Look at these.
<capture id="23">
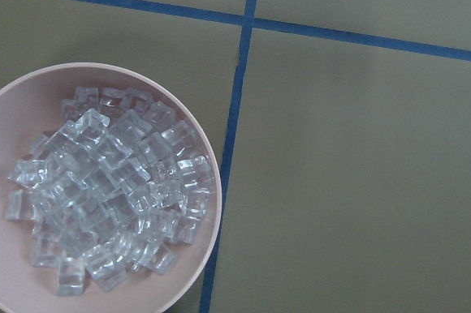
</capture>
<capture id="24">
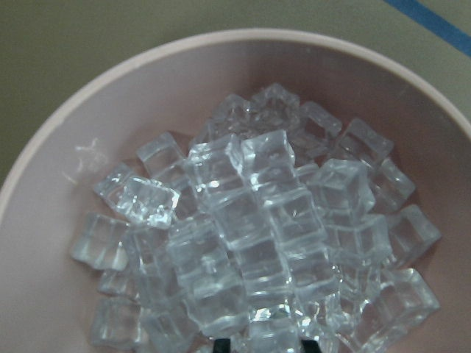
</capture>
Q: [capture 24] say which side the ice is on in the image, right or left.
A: left
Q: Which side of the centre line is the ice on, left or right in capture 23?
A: left
